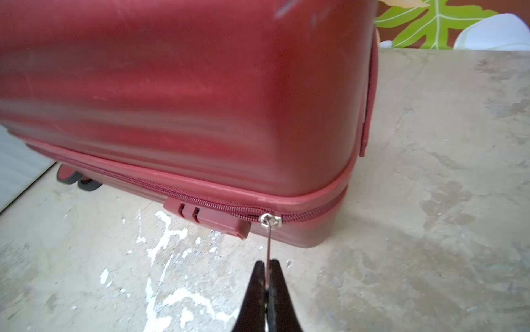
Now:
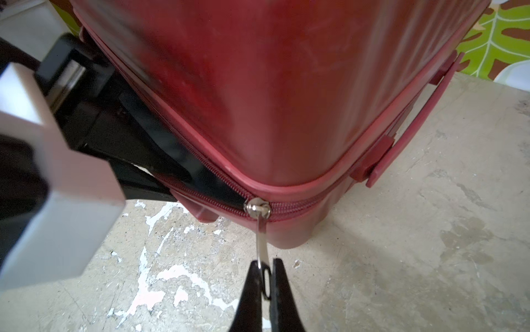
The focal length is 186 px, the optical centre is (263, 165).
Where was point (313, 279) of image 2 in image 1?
[306, 274]
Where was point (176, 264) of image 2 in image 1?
[178, 288]
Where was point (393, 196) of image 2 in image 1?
[371, 179]
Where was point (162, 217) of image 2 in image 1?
[162, 247]
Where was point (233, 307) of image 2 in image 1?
[234, 317]
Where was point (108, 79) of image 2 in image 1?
moved
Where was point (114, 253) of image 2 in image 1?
[123, 290]
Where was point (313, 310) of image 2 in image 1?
[310, 304]
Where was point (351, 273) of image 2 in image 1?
[340, 261]
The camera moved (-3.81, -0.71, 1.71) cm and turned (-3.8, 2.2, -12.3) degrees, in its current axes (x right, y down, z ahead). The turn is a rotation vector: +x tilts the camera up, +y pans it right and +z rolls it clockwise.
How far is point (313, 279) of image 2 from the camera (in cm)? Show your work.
Match in image 1: (306, 274)
Lens distortion: small, but non-square pixels can throw off triangulation
Depth by eye ~ 19.9 cm
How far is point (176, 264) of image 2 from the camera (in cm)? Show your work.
Match in image 1: (178, 288)
Lens distortion: small, but non-square pixels can throw off triangulation
Depth by eye ~ 21.5 cm
